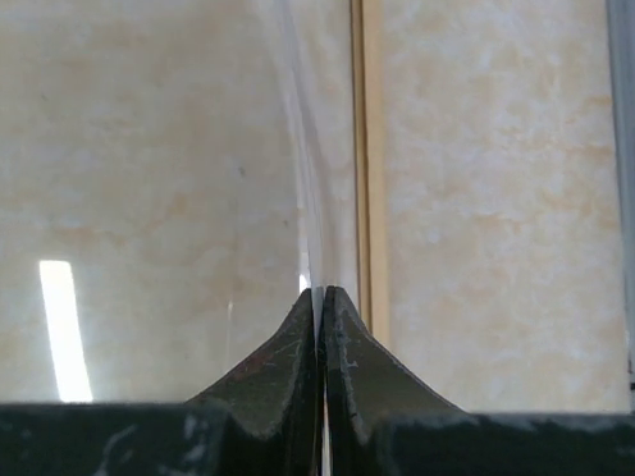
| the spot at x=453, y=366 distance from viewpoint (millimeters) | 499 |
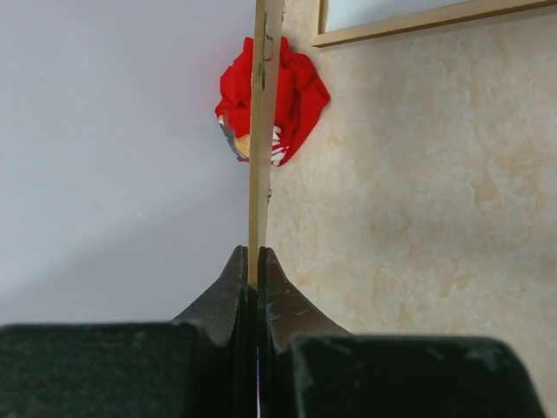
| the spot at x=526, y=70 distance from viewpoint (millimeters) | 388 |
